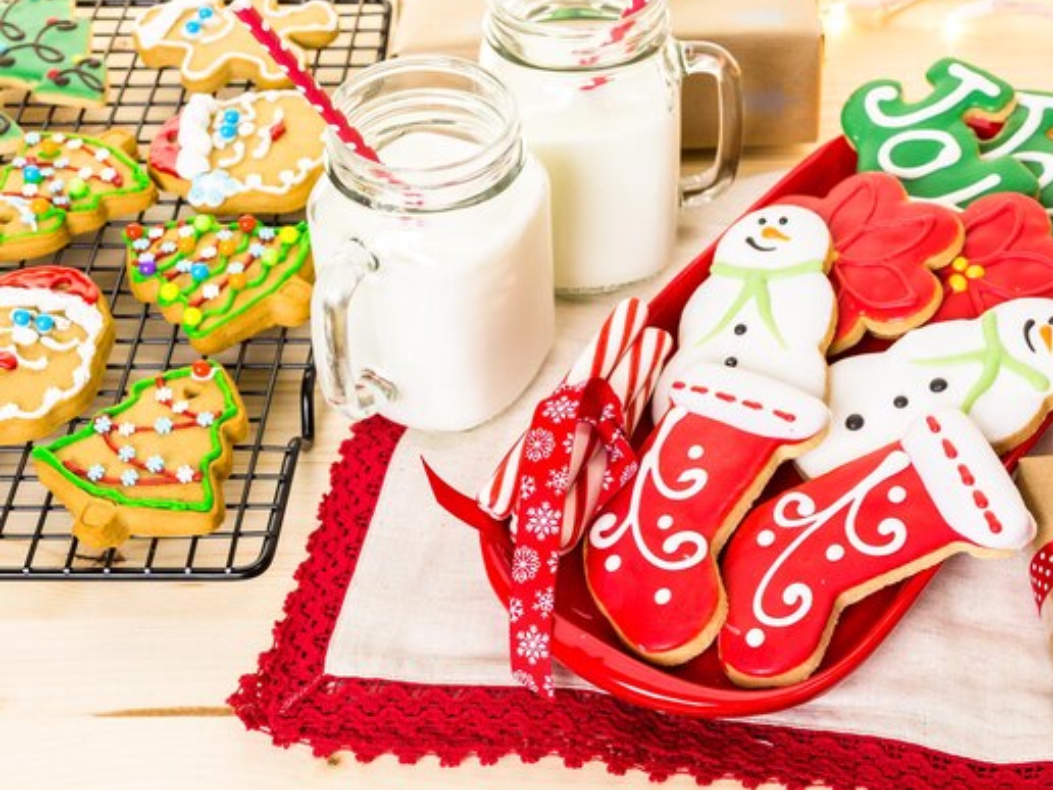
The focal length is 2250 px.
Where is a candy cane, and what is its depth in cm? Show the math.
Location: (578, 372)
Edges: (484, 511), (641, 301)
Size in pixels = √((641 - 484)² + (511 - 301)²) = 262 px
True size ≈ 8.7 cm
Distance = focal length × true size / size in pixels = 2250 × 8.7 / 262 = 74.7 cm
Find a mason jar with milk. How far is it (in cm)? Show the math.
Location: (431, 250)
Edges: (431, 58), (431, 429)
Size in pixels = 429 - 58 = 371 px
True size ≈ 12.6 cm
Distance = focal length × true size / size in pixels = 2250 × 12.6 / 371 = 76.4 cm
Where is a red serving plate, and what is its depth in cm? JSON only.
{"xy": [860, 623], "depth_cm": 72.2}
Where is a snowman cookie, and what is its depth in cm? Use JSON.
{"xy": [964, 376], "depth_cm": 75.0}
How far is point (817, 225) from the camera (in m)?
0.791
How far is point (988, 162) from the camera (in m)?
0.829
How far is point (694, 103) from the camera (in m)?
0.894
